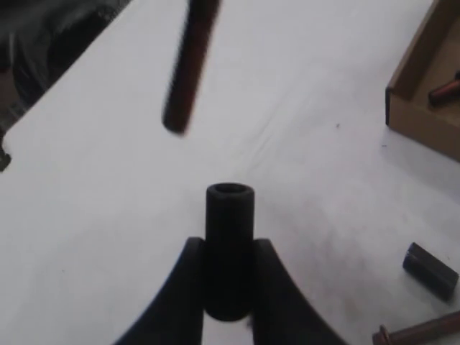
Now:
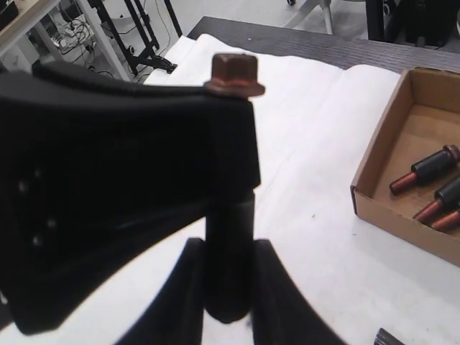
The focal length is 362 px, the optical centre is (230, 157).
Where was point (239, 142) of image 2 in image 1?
moved
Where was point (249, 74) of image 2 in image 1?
moved
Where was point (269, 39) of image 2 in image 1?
out of view
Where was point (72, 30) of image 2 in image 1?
out of view
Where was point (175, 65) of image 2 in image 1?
out of view
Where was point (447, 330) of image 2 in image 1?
out of view
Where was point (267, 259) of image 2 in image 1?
on the gripper
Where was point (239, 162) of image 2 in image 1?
moved
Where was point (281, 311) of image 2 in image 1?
on the gripper
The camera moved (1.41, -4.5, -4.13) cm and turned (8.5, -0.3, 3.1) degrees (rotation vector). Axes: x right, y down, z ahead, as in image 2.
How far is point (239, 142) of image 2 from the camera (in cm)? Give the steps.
Match in image 1: it moved, so can't triangulate
Depth ~ 10.7 cm
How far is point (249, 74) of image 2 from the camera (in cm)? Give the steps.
Match in image 1: it moved, so can't triangulate
Depth ~ 11.3 cm
